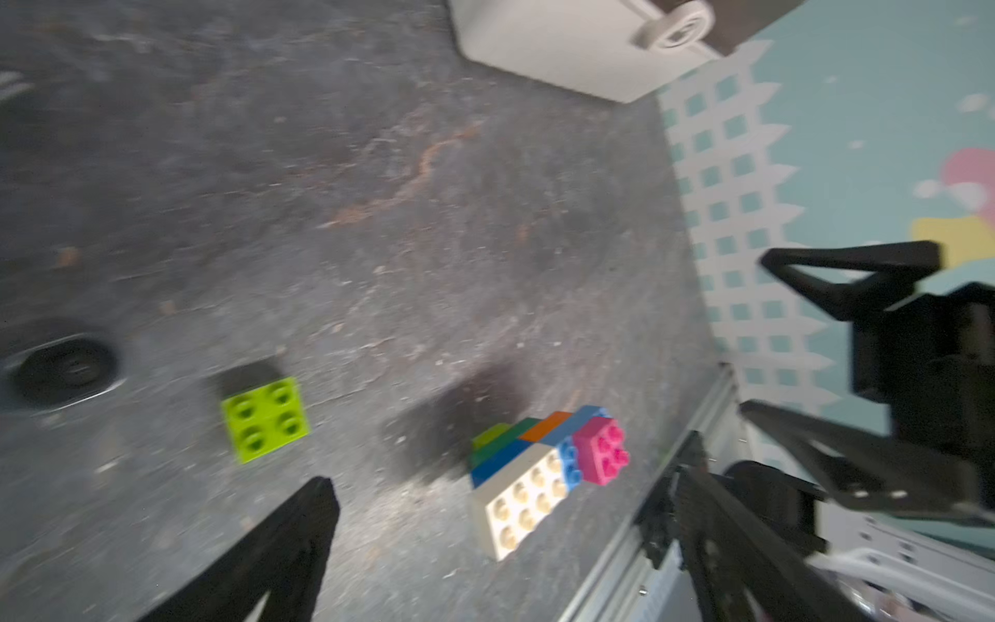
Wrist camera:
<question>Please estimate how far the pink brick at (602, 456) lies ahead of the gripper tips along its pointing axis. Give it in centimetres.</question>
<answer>10.7 centimetres</answer>
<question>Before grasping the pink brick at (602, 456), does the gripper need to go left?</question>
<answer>nope</answer>
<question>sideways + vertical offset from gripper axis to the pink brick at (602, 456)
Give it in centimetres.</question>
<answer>right 6.9 centimetres, down 11.0 centimetres</answer>
